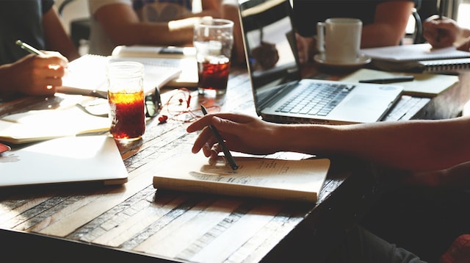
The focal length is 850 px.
Q: how wide would u say the white ceramic cup located at column 339, row 39 is
Answer in meters.
A: ~0.09 m
Q: Estimate the real-world distance between the laptop keyboard located at column 316, row 98 and the book on table located at column 247, row 178. Answer in meters.
A: ~0.40 m
Q: How long would the book on table located at column 247, row 178 be if I held it up to a ruler (meters)?
A: ~0.24 m
